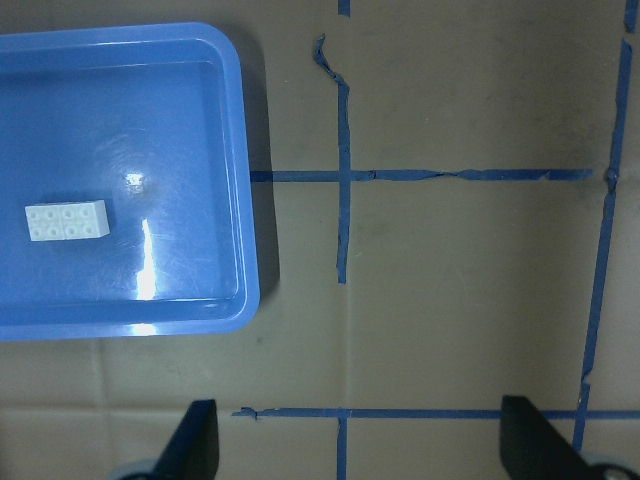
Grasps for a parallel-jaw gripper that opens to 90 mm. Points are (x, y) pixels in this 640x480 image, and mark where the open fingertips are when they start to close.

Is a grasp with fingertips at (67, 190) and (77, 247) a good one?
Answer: Yes

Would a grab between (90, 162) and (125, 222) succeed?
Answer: No

